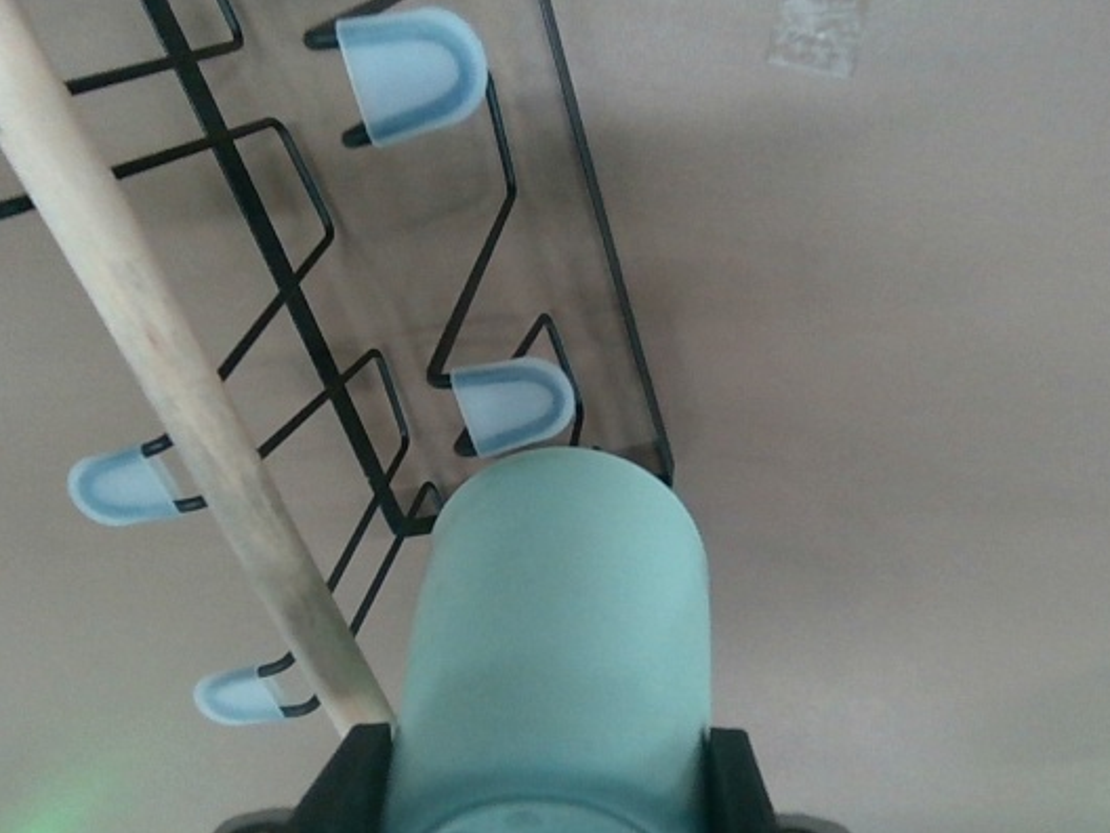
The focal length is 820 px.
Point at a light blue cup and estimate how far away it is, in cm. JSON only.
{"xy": [545, 829], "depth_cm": 12.3}
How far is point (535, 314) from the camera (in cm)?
32.2
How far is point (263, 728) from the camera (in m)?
0.46
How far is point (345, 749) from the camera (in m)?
0.14
